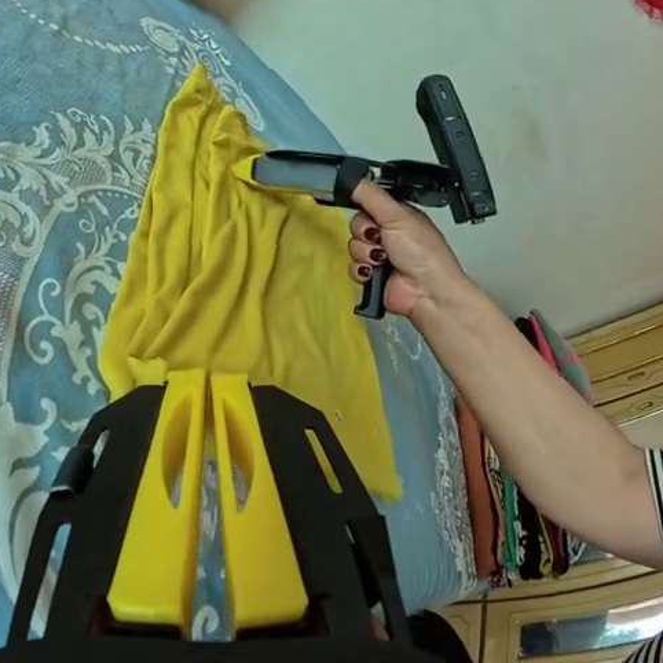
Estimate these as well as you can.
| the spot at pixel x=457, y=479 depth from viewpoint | 1016 mm |
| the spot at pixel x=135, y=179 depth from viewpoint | 336 mm |
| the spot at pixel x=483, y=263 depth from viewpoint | 1683 mm |
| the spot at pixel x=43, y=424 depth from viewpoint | 173 mm |
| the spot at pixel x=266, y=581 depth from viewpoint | 61 mm |
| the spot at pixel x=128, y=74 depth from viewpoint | 397 mm |
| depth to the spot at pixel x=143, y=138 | 372 mm |
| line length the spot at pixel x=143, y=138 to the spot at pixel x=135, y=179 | 76 mm |
